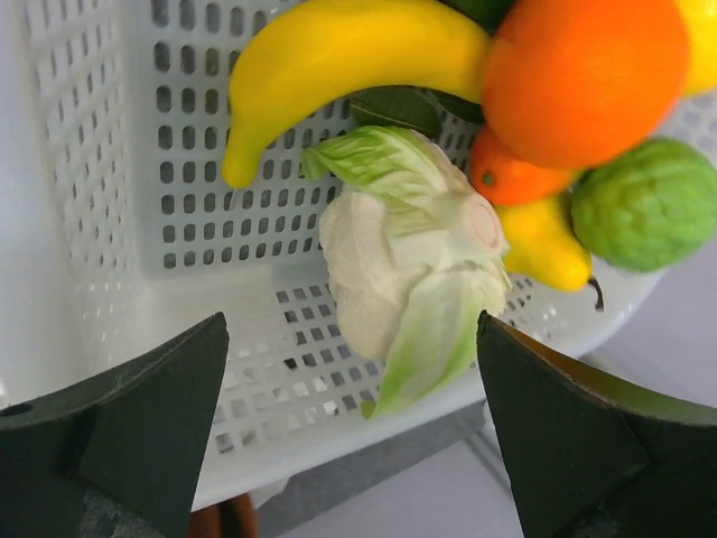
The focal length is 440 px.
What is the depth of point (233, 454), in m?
0.182
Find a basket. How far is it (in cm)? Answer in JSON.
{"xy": [128, 246], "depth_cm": 18.4}
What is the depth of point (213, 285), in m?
0.235
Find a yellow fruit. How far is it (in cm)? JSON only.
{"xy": [329, 49], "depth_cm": 16.2}
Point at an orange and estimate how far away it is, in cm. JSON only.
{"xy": [586, 75], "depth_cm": 15.2}
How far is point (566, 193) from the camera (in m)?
0.269
